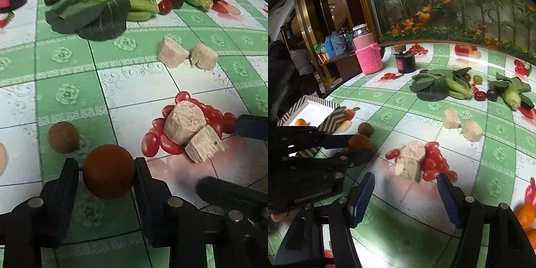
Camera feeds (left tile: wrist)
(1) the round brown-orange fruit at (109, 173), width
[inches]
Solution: 1.1 inches.
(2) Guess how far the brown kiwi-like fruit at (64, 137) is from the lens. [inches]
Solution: 5.3 inches.
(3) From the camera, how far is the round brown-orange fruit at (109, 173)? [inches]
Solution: 3.9 inches.
